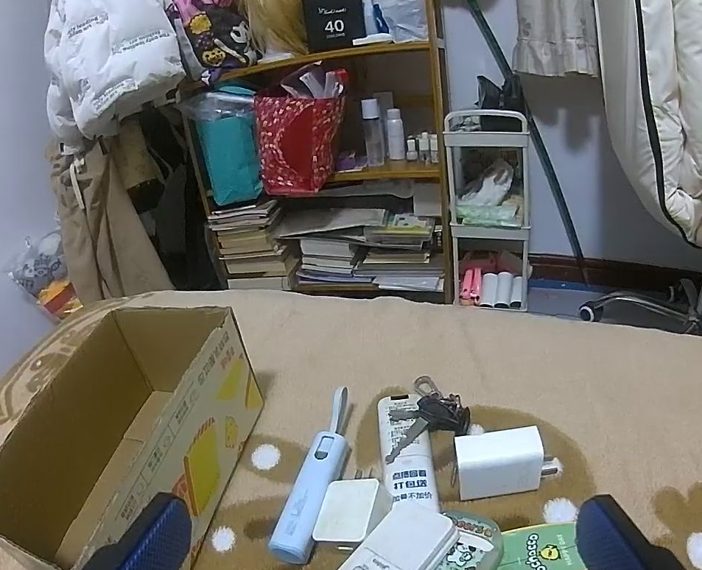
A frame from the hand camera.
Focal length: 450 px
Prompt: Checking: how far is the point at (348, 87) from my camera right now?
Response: 103.0 cm.

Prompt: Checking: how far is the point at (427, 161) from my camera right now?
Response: 113.7 cm.

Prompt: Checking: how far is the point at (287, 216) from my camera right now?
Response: 130.8 cm.

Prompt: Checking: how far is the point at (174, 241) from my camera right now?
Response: 141.8 cm.

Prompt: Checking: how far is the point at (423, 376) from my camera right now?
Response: 43.3 cm.

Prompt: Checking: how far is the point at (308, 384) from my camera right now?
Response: 45.4 cm.

